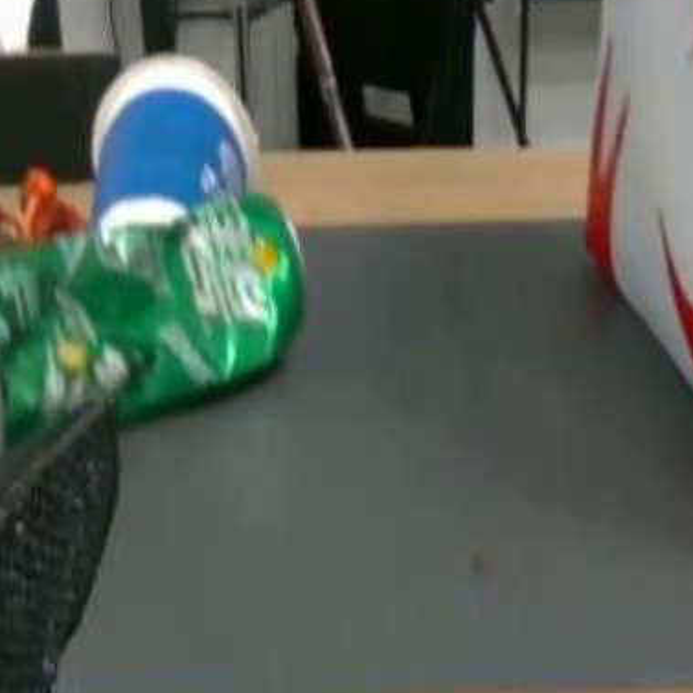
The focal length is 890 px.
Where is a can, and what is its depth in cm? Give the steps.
Pixel: (173, 138)
Edge pixels: (92, 143), (258, 143)
Span in the image = 258 - 92 = 166 px
Real span ≈ 8.8 cm
Depth = focal length · real span / span in the image = 890 · 8.8 / 166 = 47.2 cm
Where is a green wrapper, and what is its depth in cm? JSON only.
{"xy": [168, 317], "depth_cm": 34.7}
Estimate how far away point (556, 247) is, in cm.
53.5
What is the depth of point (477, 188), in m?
0.683
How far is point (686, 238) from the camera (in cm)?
31.9
